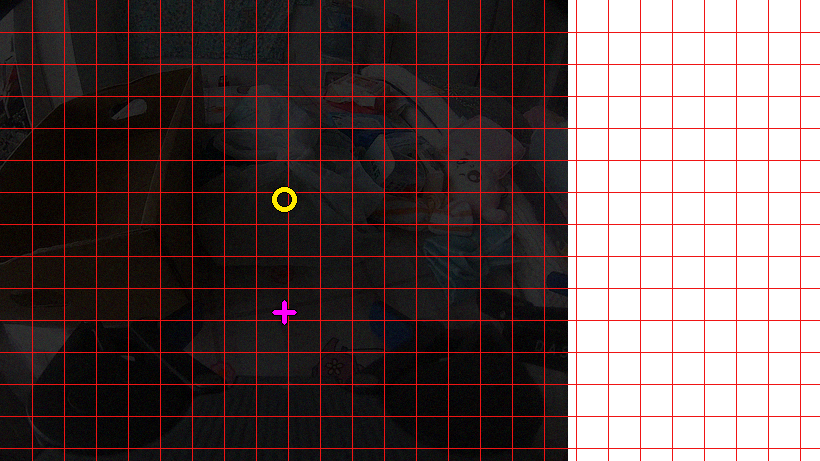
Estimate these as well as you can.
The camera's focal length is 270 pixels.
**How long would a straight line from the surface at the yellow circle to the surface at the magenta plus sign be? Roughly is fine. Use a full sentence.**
Taking depth into account, the surface at the yellow circle and the surface at the magenta plus sign are 10 centimeters apart.

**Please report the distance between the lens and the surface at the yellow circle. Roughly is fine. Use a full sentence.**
The distance from the camera to the surface at the yellow circle is 22 centimeters.

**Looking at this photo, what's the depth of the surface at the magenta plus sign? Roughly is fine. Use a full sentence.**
The range from the camera to the surface at the magenta plus sign is 22 centimeters.

